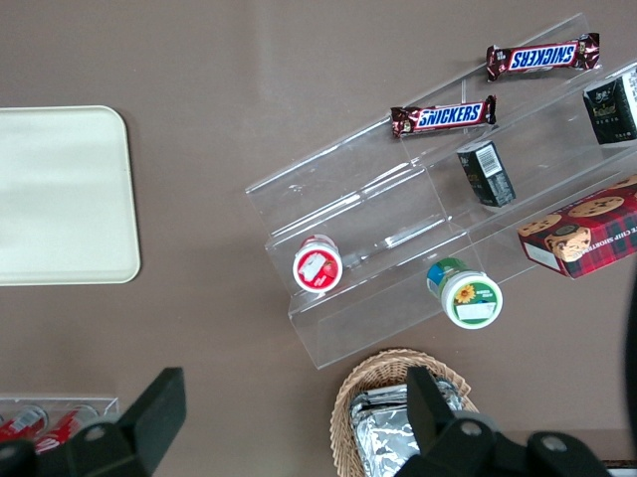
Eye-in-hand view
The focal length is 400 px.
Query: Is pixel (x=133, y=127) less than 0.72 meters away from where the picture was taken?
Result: Yes.
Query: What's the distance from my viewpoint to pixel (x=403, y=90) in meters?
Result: From where the picture was taken, pixel (x=403, y=90) is about 0.532 meters away.
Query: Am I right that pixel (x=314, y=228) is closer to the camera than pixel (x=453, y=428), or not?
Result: No.
